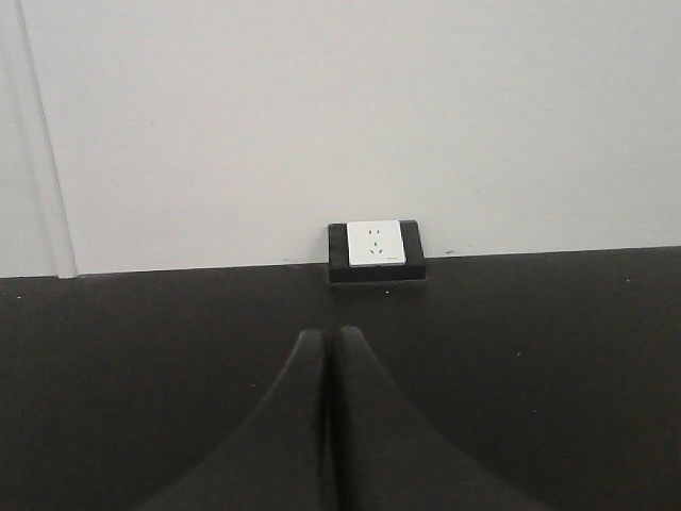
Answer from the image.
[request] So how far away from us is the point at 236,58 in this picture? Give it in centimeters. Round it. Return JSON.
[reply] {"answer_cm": 75}
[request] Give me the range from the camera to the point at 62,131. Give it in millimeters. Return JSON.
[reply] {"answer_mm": 775}
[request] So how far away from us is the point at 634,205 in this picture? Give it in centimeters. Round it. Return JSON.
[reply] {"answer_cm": 85}
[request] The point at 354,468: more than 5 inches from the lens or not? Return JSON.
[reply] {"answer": false}
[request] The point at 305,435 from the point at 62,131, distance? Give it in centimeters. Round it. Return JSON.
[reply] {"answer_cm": 83}
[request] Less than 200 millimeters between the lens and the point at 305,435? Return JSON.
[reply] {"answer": true}
